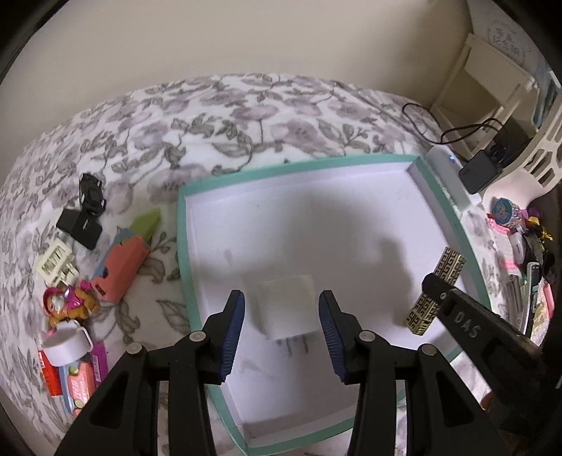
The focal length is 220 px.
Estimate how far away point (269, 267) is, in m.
0.18
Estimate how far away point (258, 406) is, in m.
0.13
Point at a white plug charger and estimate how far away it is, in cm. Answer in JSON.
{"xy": [285, 307], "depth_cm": 14.9}
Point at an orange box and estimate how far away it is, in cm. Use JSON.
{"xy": [121, 266], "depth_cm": 15.1}
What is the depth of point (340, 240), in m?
0.20
